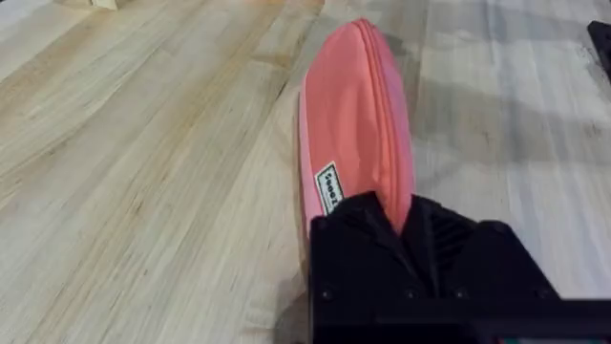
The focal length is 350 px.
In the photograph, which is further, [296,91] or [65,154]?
[296,91]

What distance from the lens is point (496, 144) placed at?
34.6cm

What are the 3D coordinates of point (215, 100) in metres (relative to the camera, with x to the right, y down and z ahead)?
(-0.082, -0.070, 0.326)

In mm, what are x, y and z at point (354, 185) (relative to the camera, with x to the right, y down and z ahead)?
(30, 6, 202)

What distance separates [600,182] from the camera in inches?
13.20

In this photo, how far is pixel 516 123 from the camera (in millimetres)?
370

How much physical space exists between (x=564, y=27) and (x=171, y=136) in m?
0.581

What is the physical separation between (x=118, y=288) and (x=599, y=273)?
354 millimetres

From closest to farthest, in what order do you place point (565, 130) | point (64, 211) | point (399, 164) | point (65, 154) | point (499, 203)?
point (399, 164) → point (64, 211) → point (65, 154) → point (499, 203) → point (565, 130)

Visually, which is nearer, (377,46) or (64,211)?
(377,46)

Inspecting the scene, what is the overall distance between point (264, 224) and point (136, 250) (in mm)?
89

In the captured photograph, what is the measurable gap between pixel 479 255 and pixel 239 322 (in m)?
0.147

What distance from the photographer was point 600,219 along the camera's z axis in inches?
12.13

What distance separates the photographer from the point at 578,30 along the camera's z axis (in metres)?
0.521

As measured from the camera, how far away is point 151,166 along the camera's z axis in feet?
0.900

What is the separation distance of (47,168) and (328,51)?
0.228 metres

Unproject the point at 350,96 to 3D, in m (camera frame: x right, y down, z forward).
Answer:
(0.030, -0.050, 0.220)

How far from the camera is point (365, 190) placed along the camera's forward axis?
195 mm

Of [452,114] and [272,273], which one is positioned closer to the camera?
[272,273]

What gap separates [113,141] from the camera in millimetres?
283

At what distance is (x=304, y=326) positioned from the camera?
22.1cm

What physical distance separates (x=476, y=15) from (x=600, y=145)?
0.810ft

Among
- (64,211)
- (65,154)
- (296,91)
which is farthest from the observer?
(296,91)
